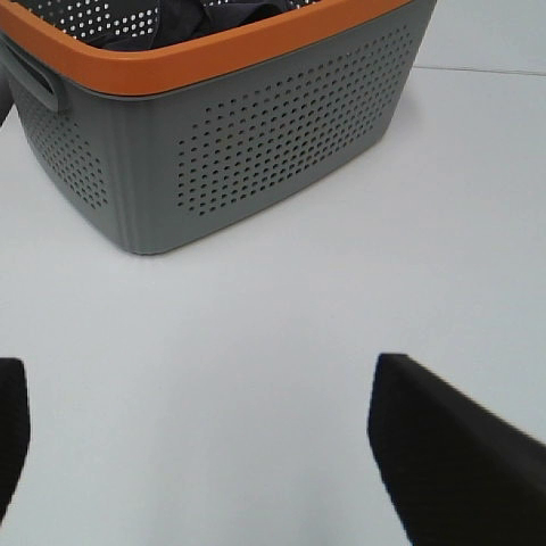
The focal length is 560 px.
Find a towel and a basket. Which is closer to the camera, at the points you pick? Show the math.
Towel: pixel (201, 22), depth ≈ 56.2 cm
Basket: pixel (290, 149), depth ≈ 46.9 cm
Compare the depths: 46.9 < 56.2
Closer: basket
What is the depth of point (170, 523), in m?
0.338
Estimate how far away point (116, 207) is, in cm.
43.3
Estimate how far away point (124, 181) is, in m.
0.405
